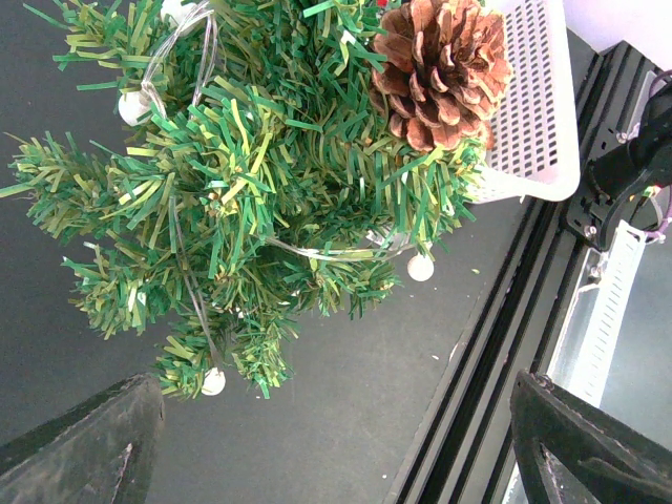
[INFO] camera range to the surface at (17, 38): 37 centimeters
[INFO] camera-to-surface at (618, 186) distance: 49 centimeters
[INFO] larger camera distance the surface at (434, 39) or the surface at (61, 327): the surface at (61, 327)
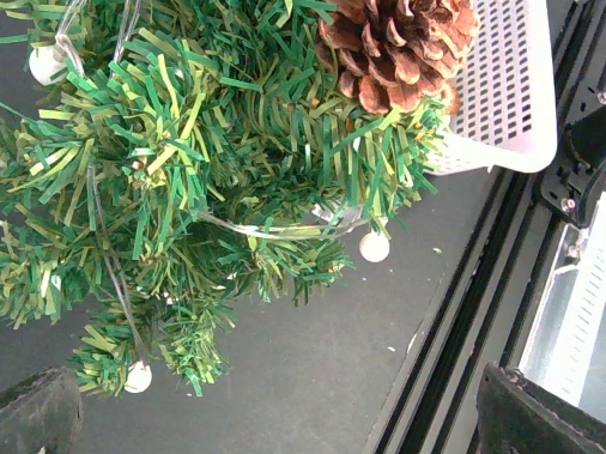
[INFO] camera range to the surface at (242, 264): 15 centimeters
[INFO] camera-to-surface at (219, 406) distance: 34 centimeters
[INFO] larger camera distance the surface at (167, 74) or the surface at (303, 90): the surface at (303, 90)
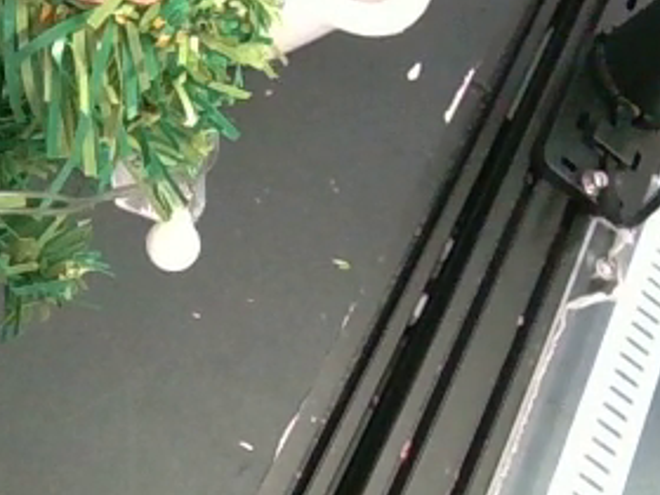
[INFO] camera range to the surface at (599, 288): 54 centimeters
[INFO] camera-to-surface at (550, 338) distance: 51 centimeters
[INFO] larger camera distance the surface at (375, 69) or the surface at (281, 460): the surface at (375, 69)
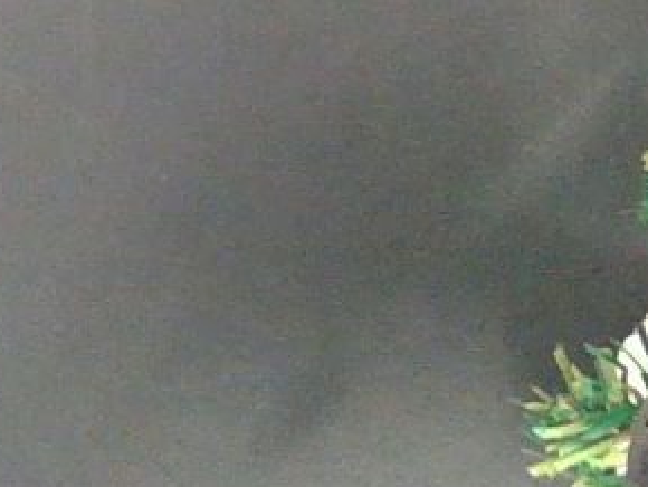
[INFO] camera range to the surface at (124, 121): 31 centimeters
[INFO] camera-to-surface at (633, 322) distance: 32 centimeters
